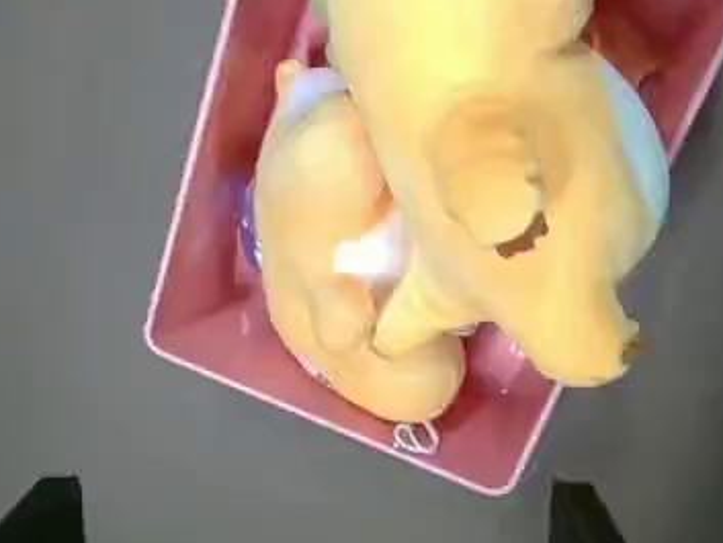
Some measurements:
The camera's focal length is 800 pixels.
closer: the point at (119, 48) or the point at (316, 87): The point at (316, 87).
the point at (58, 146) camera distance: 56.7 cm.
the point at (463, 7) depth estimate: 30.7 cm.
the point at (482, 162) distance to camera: 29.7 cm.
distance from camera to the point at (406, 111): 33.1 cm.
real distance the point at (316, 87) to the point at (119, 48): 17.8 cm.
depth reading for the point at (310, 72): 46.2 cm.
